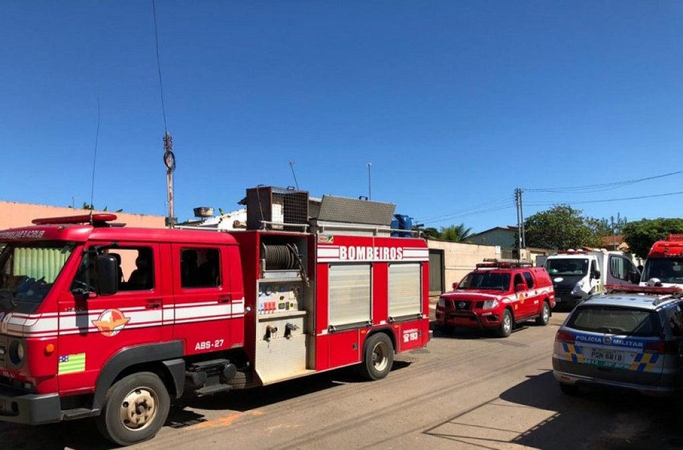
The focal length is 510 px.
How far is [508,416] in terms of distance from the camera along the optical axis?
22.1ft

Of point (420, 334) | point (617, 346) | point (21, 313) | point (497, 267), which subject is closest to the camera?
point (21, 313)

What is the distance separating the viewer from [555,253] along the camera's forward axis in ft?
71.6

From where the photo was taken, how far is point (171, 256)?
6246 millimetres

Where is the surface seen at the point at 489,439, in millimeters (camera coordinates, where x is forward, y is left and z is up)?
(5863, -1702, -2466)

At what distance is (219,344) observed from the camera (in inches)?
261

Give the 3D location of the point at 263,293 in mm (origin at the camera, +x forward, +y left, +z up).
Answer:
(7113, 1095, -951)

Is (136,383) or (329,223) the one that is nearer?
(136,383)

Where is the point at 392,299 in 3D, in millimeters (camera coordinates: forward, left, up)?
(9273, -930, -1349)

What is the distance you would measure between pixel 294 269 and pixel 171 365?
2.33 m

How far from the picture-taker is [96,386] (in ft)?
17.5

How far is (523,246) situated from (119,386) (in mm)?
39126

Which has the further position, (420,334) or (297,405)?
(420,334)

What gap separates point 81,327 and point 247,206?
10.4 ft

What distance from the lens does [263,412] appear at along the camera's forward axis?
22.7ft

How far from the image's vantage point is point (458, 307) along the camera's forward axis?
1390cm

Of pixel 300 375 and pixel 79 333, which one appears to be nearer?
pixel 79 333

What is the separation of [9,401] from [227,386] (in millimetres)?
2425

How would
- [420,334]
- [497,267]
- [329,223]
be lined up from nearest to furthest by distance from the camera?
[329,223], [420,334], [497,267]

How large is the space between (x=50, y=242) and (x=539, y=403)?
6.72 meters

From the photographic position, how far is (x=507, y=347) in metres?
12.3

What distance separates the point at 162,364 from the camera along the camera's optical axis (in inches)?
237

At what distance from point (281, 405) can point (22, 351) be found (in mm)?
3509
